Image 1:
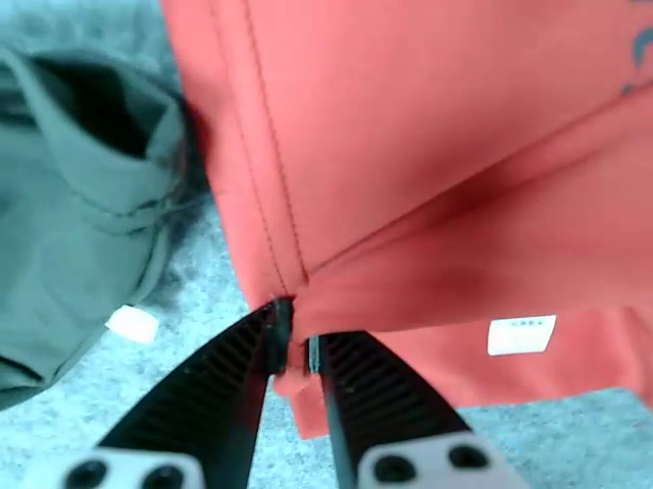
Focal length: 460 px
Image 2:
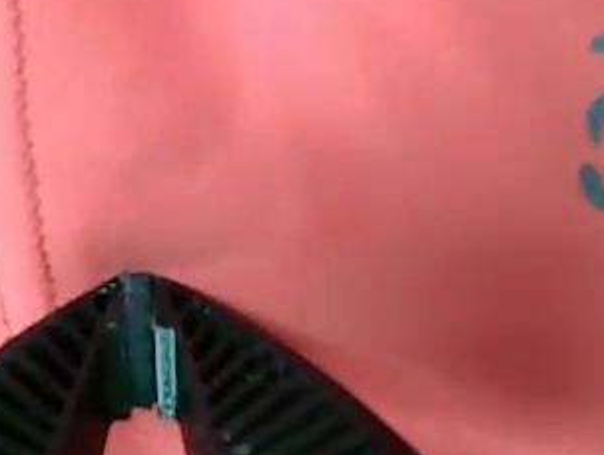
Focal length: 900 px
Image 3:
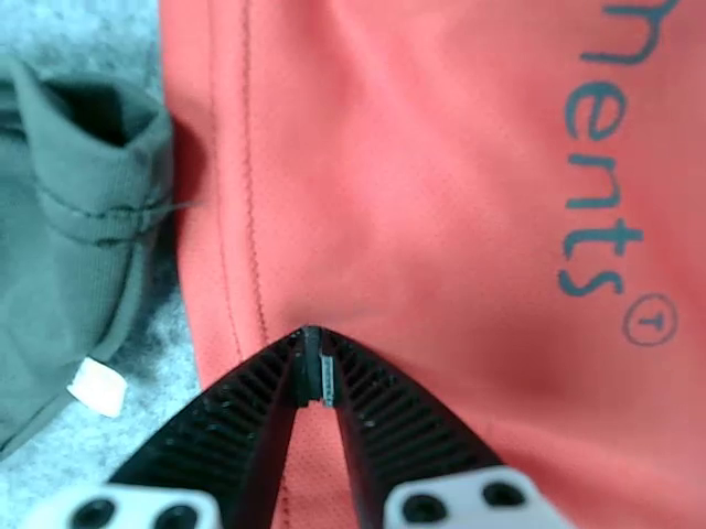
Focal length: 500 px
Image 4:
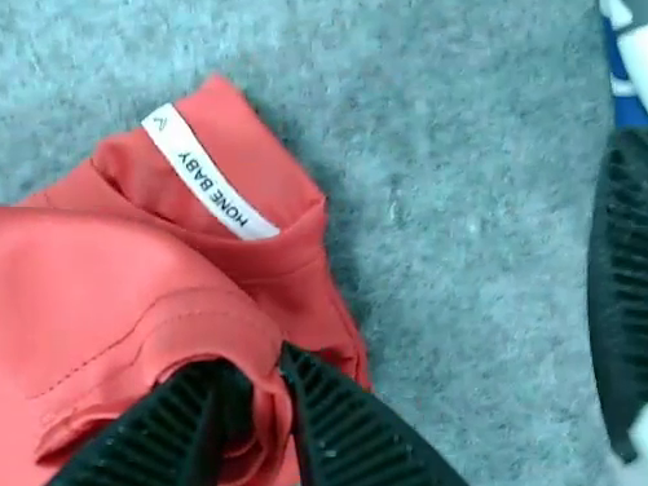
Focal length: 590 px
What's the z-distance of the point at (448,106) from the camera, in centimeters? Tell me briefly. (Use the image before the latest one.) Roughly 10.4cm.
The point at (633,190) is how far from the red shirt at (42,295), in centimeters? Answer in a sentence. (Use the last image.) It's about 12.5cm.
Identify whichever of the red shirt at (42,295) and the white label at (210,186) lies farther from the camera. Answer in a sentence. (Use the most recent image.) The white label is further away.
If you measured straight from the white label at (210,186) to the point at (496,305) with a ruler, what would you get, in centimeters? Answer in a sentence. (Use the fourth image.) It comes to 11.2cm.
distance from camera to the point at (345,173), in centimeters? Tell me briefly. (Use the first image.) Estimated at 11.1cm.
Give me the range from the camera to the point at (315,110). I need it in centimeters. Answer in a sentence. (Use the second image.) It's 11.4cm away.
